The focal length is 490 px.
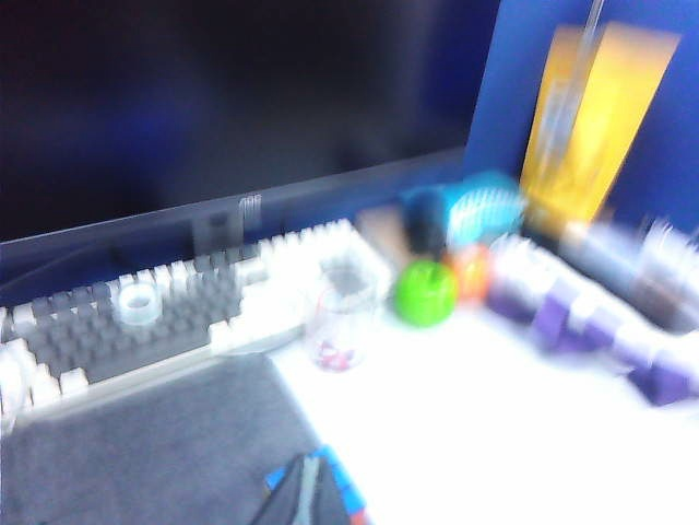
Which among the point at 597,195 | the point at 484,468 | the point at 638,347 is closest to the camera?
the point at 484,468

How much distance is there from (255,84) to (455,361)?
1.213 feet

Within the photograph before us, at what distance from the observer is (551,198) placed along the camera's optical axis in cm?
79.4

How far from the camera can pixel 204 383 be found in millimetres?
497

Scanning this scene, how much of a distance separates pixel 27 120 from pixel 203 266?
0.874 ft

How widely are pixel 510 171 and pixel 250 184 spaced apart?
597mm

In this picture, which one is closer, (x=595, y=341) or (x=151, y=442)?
(x=151, y=442)

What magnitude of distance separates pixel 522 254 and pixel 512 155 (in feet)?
1.131

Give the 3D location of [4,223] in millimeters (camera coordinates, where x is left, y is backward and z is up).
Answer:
(276, -388, 31)

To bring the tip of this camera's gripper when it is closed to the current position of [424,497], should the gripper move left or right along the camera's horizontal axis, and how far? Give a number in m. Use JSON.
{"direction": "right", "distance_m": 0.068}

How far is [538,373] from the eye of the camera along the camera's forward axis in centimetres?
57.6

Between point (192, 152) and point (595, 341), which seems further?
point (595, 341)

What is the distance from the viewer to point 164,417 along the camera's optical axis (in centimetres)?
46.2

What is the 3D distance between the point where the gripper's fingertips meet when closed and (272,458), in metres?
0.374

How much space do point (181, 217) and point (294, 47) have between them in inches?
7.36

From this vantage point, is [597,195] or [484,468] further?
[597,195]

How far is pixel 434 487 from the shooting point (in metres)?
0.452

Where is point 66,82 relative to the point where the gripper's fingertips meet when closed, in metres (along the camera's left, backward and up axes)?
(0.203, -0.266, 0.169)

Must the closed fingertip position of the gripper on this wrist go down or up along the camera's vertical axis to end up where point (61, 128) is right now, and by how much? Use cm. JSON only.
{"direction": "up", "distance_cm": 14.0}

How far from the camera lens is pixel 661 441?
51.2 centimetres

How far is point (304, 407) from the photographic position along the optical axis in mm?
510

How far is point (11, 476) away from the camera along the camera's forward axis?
0.403 m

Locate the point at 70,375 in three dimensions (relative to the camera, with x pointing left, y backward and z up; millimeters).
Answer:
(274, -474, -106)

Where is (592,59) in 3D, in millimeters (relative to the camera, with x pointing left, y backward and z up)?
(-339, -722, 296)

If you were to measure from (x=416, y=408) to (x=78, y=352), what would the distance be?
13.59 inches

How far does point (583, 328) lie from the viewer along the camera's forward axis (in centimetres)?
57.8

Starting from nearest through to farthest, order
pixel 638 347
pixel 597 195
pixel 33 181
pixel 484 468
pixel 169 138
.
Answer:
pixel 33 181 → pixel 169 138 → pixel 484 468 → pixel 638 347 → pixel 597 195
